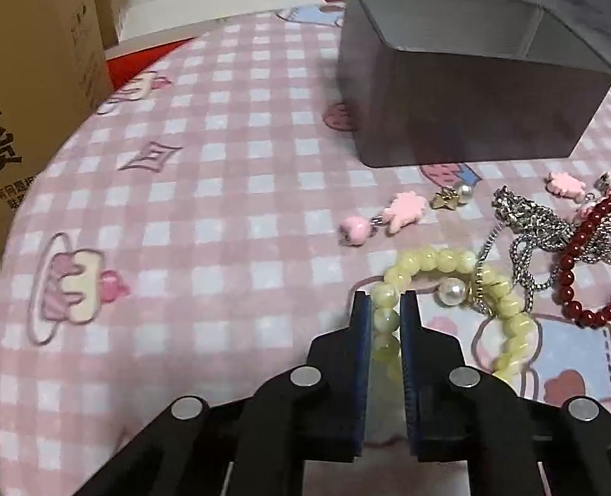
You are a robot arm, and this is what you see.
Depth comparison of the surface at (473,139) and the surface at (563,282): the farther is the surface at (473,139).
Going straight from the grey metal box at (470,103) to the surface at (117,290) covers 0.175 meters.
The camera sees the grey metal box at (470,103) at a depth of 0.156 meters.
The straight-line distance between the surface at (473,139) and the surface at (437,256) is 0.073 meters.
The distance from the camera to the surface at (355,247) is 0.161 meters.
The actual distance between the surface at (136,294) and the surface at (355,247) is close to 0.093 meters.
